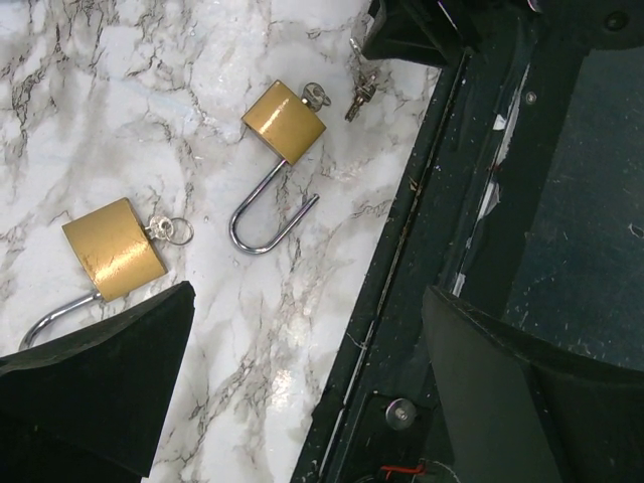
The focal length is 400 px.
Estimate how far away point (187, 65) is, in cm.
32.1
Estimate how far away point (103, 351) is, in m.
0.09
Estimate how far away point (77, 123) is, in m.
0.30
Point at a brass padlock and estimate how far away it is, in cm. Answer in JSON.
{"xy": [111, 242], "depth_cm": 29.6}
